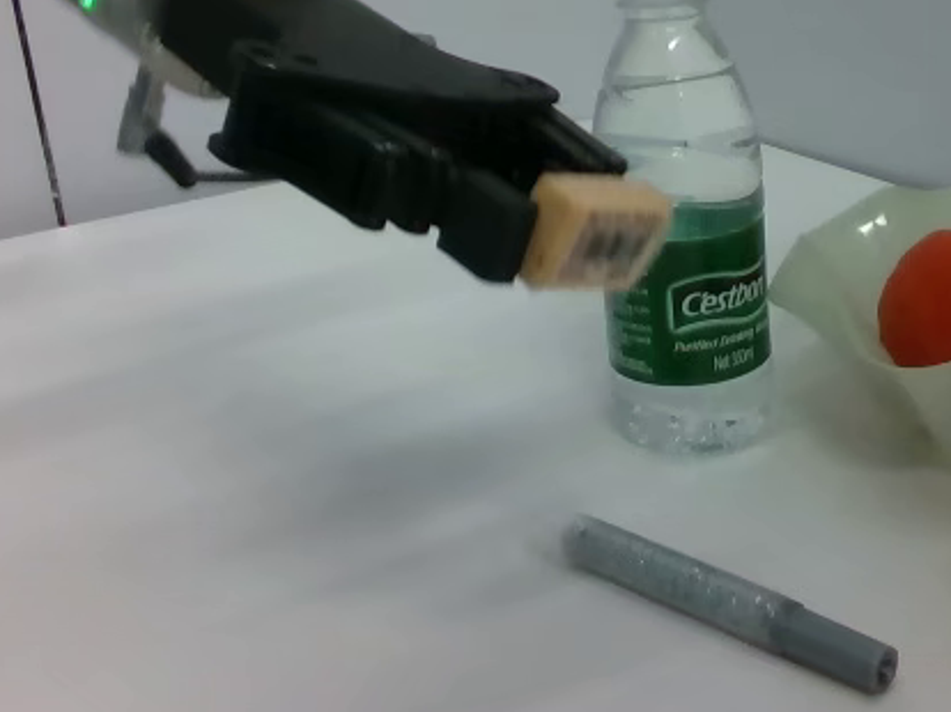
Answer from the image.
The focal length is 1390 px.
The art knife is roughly 1.5 centimeters across.
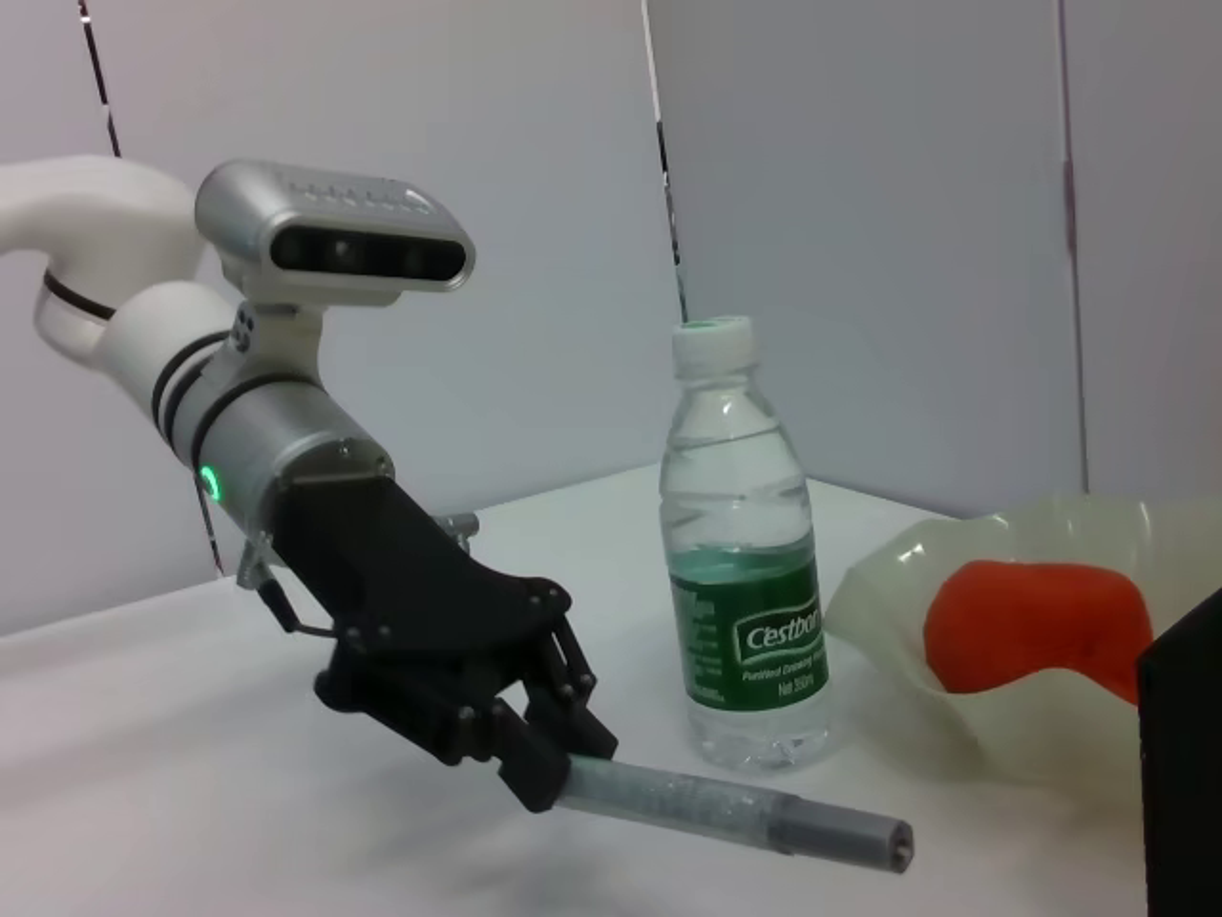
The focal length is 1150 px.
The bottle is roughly 5.8 centimeters across.
